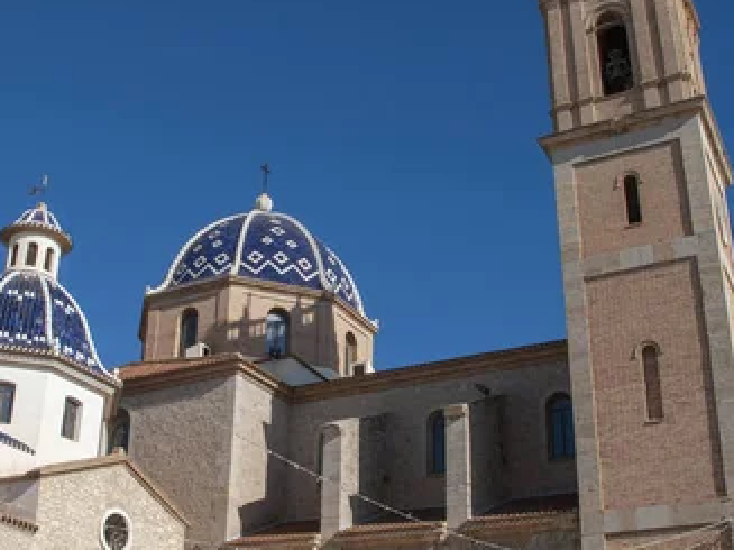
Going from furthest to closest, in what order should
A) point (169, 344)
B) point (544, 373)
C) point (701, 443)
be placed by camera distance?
point (169, 344), point (544, 373), point (701, 443)

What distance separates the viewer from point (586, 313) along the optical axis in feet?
64.8

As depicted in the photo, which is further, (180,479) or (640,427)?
(180,479)

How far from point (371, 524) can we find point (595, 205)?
7396mm

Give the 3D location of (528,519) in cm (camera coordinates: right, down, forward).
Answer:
(273, 415, 1836)

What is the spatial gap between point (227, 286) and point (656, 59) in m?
11.7

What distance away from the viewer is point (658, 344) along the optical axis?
18938 millimetres

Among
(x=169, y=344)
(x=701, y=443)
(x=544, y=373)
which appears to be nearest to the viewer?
(x=701, y=443)

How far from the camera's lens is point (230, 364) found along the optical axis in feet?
74.4

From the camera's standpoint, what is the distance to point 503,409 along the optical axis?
21883 millimetres

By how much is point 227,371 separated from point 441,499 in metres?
5.18

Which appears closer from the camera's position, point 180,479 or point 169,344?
point 180,479

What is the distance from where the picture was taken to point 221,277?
27417 mm

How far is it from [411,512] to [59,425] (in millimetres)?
7133

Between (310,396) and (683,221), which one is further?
(310,396)

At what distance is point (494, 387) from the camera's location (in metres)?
22.2

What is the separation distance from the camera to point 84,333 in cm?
2158

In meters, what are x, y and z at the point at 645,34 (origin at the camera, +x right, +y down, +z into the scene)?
(5.43, -4.68, 21.70)

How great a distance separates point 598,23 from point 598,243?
522 cm

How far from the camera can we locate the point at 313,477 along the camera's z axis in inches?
912

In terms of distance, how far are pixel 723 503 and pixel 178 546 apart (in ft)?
30.5

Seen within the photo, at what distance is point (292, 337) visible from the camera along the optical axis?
2696 centimetres

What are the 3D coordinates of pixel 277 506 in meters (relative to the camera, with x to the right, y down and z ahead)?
(-1.93, 4.98, 23.10)
